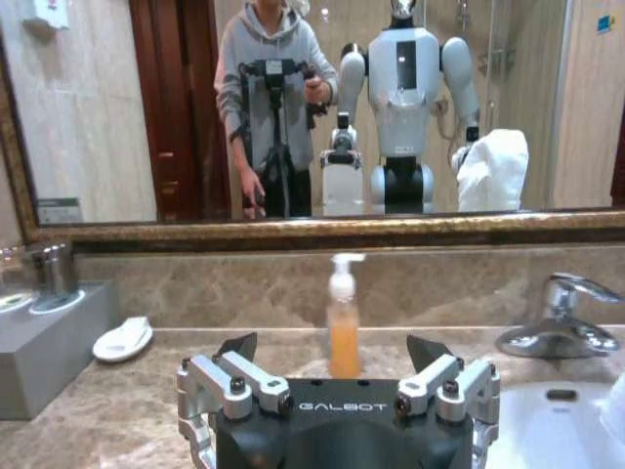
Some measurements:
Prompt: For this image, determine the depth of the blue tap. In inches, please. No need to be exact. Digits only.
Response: No blue tap in this image.

Prompt: Between point (278, 248) and point (395, 422), what's the distance in inches? No need to be exact. Digits only.
Response: 16

Prompt: Which is farther away in this picture, point (471, 286) or point (193, 49)?
Response: point (193, 49)

Prompt: Tell me whether the dish at pixel (123, 337) is closer to the camera than point (403, 179). Return a boolean.
Response: True

